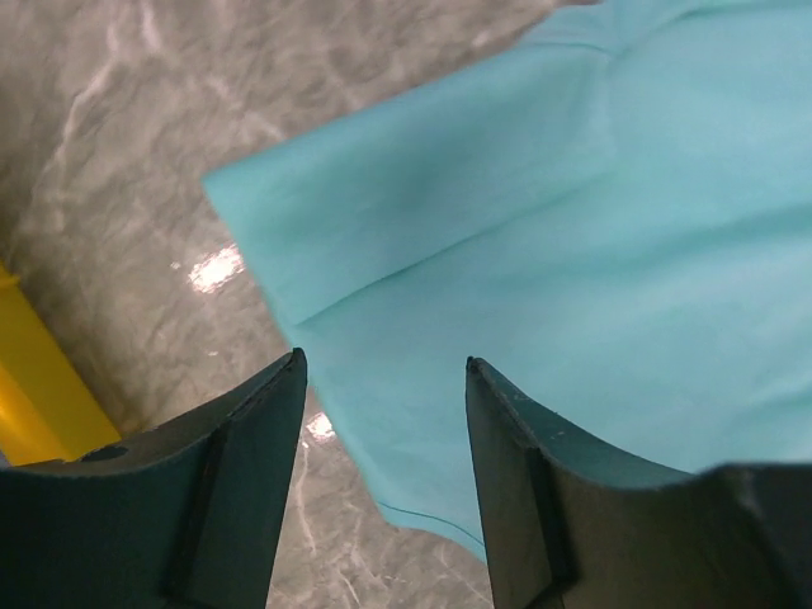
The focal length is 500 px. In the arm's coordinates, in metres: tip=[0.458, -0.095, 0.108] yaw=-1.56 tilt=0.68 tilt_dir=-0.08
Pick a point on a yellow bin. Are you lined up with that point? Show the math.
Yellow bin: at (52, 419)
Where the gripper would land if lowered straight down: (380, 307)
Offset right in the image: about -0.129 m
Offset up in the image: about -0.035 m
Image right, in the arm's axes = (cos(yaw), sin(yaw)) = (cos(-1.56), sin(-1.56)) = (0.011, -1.000)
Image up, in the arm's axes = (-sin(yaw), cos(yaw)) = (1.000, 0.011)
Move = offset right * image right + offset up * image up = -0.129 * (0.011, -1.000) + (-0.035) * (1.000, 0.011) = (-0.036, 0.129) m
Target = tip + move = (0.458, -0.095) + (-0.036, 0.129) = (0.422, 0.034) m
Distance to move = sqrt((-0.036)^2 + 0.129^2) = 0.134 m
Lined up (within 0.02 m)? 0.134 >= 0.02, so no
